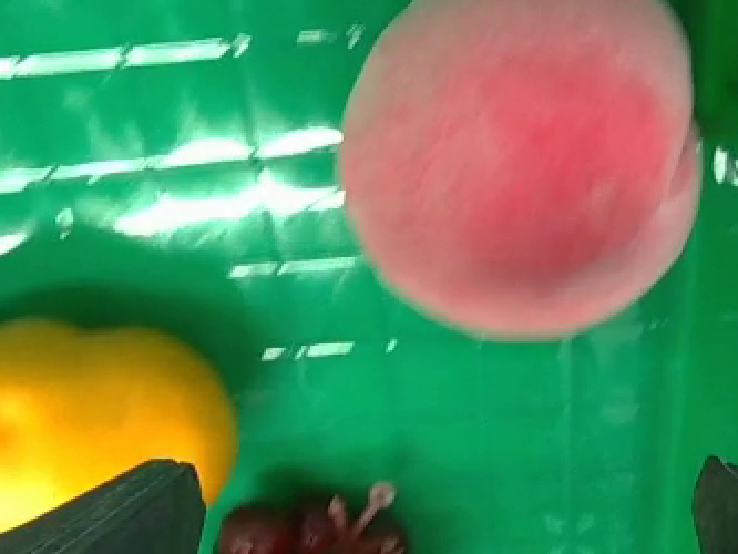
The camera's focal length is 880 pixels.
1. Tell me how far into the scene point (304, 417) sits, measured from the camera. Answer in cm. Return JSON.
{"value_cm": 25.1}
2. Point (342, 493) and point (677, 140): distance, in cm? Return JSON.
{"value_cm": 15.7}
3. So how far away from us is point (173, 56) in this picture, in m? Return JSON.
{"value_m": 0.207}
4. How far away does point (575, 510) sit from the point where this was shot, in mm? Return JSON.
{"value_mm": 268}
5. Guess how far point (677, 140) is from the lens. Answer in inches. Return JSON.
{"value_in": 5.9}
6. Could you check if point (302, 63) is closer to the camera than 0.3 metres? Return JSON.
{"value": true}
